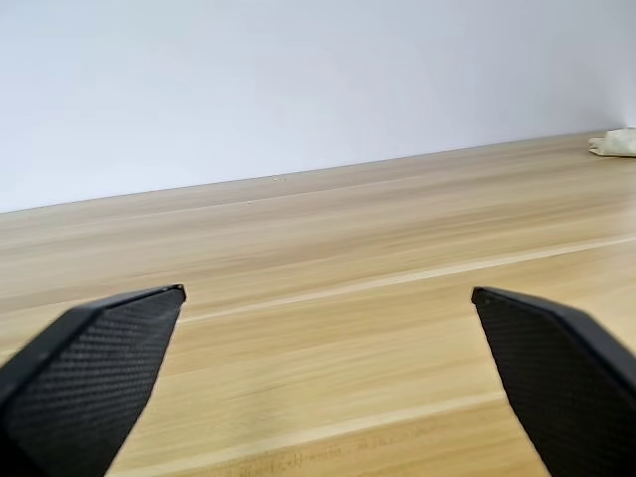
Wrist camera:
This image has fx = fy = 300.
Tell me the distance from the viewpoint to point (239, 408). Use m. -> 0.170m
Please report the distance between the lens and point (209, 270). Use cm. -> 31.2cm
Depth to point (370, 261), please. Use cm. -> 29.8cm
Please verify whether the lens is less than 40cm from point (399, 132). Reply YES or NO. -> NO
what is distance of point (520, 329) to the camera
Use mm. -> 72mm
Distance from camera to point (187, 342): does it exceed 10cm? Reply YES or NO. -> YES
